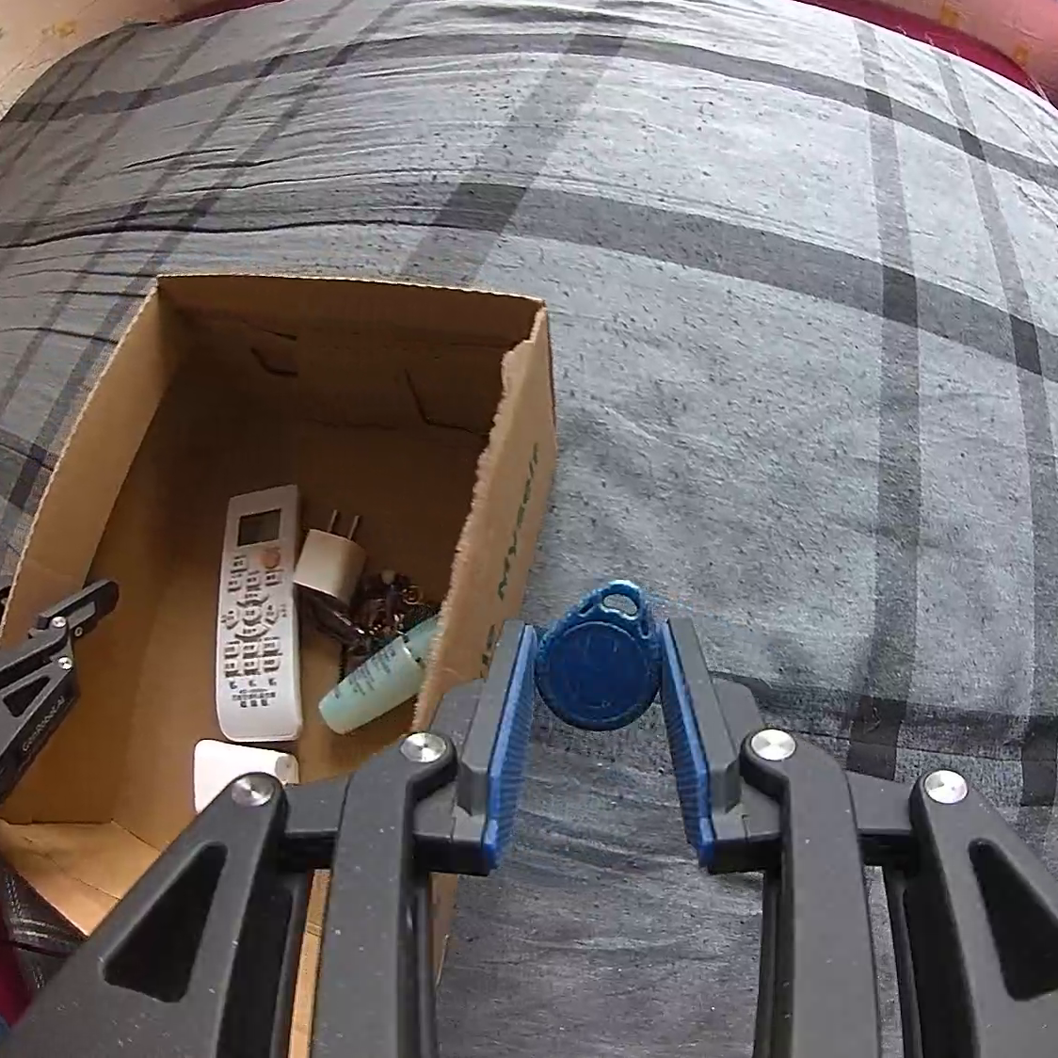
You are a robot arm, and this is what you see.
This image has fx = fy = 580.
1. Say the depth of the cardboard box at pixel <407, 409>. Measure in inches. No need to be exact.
11
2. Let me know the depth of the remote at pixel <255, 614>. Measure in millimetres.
242
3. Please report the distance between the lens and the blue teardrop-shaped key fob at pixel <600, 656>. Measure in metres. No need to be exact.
0.12
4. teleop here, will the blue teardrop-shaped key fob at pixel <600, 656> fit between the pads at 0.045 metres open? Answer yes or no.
yes
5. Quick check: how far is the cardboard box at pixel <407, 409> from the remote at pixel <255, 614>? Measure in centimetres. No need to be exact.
13
